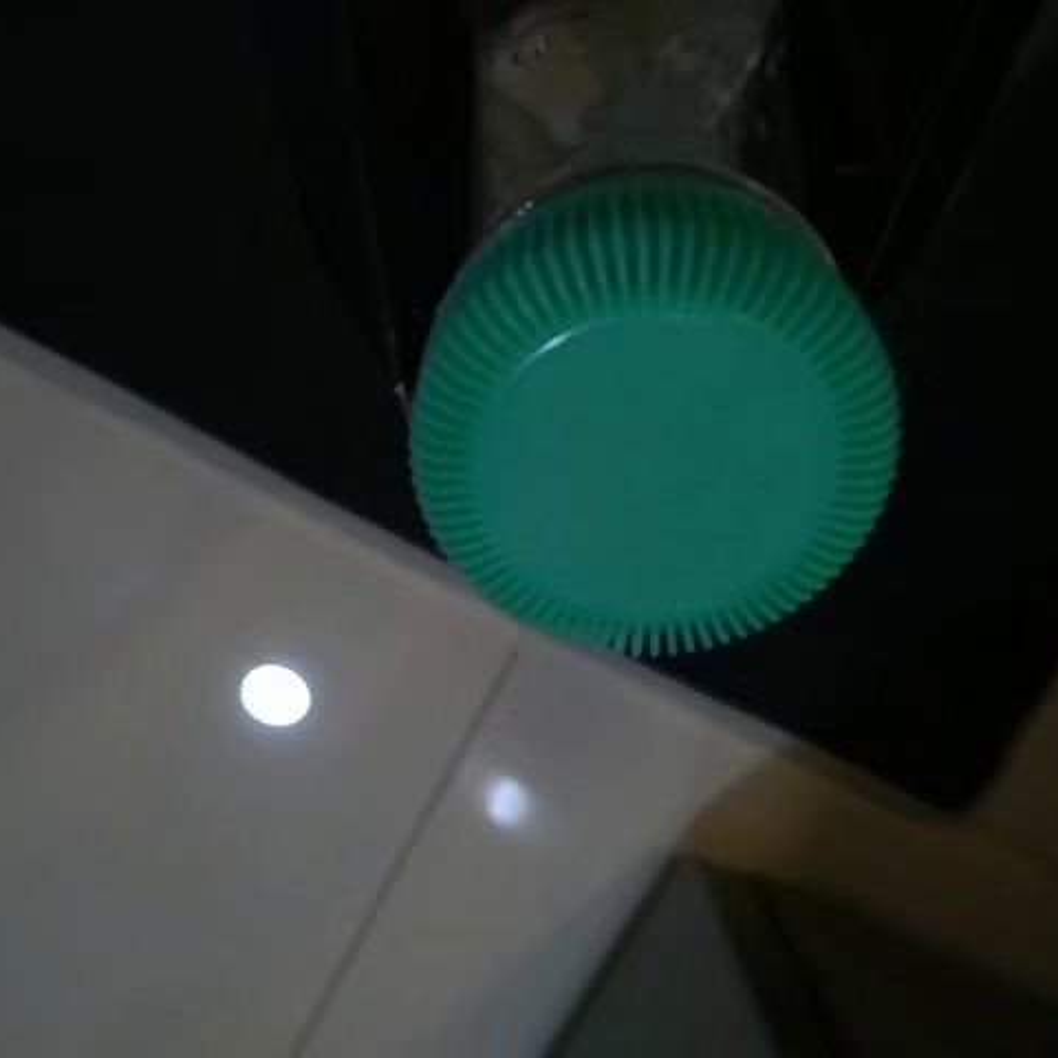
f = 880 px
Looking at the ribbed green lid, how wide is it? Report lengths in m.

Approx. 0.037 meters.

